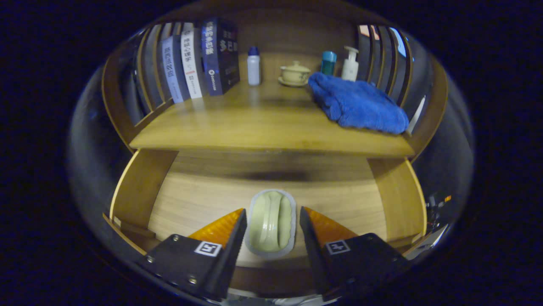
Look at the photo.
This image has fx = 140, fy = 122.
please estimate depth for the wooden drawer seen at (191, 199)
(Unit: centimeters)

23.0

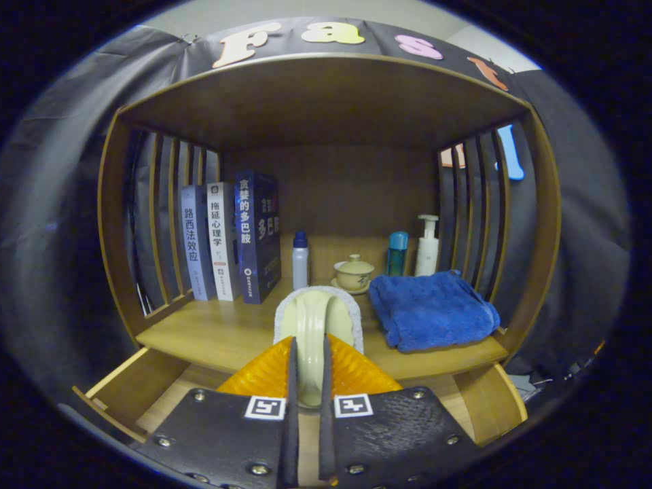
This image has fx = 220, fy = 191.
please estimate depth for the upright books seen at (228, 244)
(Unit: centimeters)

36.2

